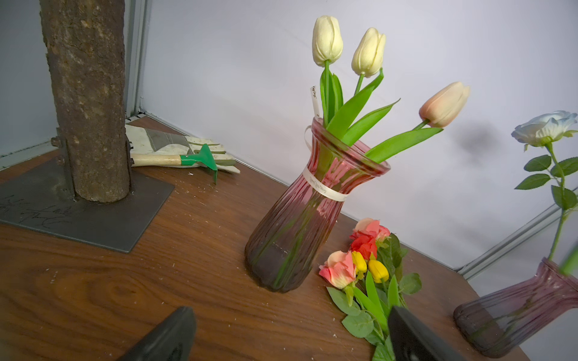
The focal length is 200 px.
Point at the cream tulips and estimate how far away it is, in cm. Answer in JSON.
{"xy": [327, 41], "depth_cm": 22.0}
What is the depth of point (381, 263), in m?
0.404
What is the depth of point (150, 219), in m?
0.282
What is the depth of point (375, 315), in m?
0.337
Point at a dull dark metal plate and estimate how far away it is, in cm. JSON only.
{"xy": [62, 212], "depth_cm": 23.3}
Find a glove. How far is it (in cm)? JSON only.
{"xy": [163, 143], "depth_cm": 41.3}
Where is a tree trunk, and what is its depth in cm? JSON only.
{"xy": [87, 94], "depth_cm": 19.5}
